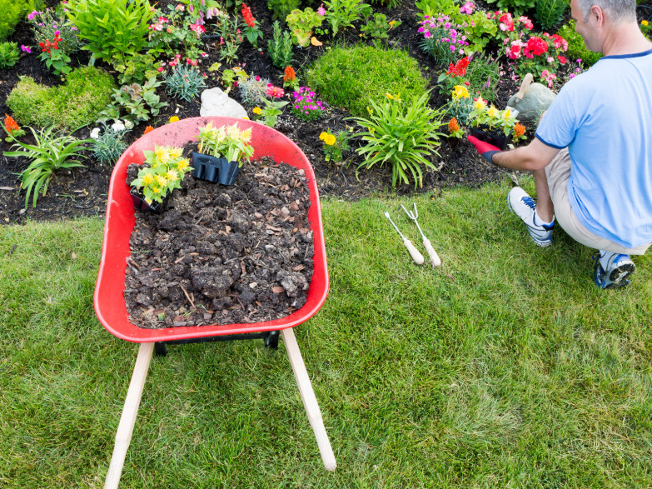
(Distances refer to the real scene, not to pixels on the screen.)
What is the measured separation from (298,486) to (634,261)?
2.50 metres

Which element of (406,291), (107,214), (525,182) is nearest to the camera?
(107,214)

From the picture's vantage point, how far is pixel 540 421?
7.48 feet

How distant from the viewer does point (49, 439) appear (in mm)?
2222

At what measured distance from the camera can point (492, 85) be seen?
12.0 ft

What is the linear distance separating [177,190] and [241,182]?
11.2 inches

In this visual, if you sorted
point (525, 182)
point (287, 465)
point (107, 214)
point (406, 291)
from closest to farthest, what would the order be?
point (107, 214) → point (287, 465) → point (406, 291) → point (525, 182)

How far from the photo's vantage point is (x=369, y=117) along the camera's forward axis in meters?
3.43

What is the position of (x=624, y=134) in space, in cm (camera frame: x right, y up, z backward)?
(143, 53, -210)

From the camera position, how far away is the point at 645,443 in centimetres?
221

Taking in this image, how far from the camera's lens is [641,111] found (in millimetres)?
2056

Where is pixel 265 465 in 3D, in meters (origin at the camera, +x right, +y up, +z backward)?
(-0.28, -1.04, -2.18)

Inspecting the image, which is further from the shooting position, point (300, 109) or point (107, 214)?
point (300, 109)

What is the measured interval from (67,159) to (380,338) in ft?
7.72

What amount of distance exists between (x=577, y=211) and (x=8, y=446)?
310 centimetres

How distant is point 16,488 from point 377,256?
6.91 feet

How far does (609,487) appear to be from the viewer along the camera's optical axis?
82.5 inches

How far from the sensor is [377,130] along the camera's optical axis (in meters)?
3.14

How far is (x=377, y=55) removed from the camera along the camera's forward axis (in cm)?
360

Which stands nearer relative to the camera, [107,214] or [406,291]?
[107,214]

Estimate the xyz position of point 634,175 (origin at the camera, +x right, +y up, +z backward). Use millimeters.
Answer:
(1551, 348, -2210)

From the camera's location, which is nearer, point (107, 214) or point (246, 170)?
point (107, 214)

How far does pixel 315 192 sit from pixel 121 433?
119 centimetres
